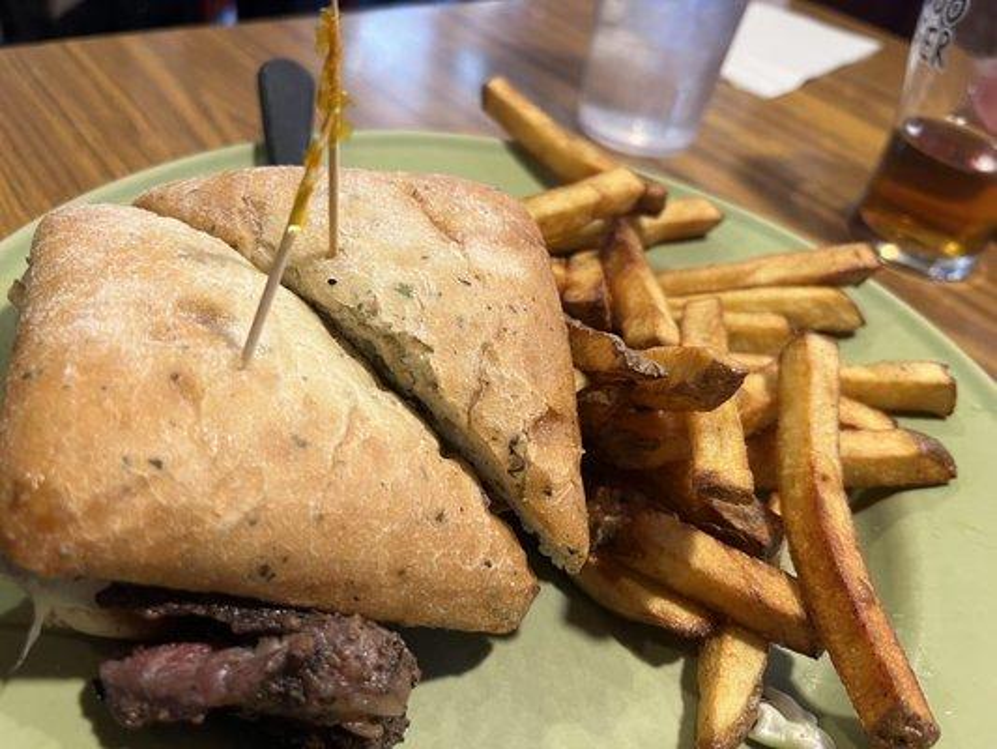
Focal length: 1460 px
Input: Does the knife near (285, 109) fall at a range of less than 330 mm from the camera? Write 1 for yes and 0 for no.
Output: 0
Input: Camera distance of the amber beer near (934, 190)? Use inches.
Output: 23.0 in from the camera.
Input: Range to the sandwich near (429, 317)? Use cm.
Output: Looks like 38.5 cm.
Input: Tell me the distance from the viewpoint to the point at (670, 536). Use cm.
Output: Somewhere near 40.3 cm.
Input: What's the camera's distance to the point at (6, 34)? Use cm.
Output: The depth is 79.6 cm.
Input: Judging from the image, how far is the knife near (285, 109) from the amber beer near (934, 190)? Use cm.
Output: Close to 25.9 cm.
